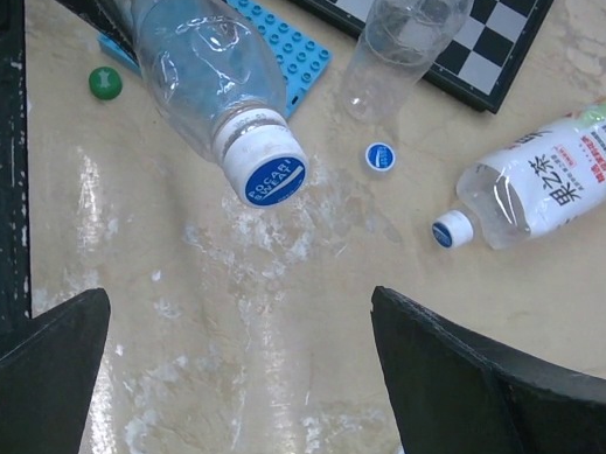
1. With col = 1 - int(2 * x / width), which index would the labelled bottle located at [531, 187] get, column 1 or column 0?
column 0
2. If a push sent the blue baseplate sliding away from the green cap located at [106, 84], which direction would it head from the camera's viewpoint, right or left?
right
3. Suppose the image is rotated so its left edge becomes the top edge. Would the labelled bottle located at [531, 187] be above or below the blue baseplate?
below
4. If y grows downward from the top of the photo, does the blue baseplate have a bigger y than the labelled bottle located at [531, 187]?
no
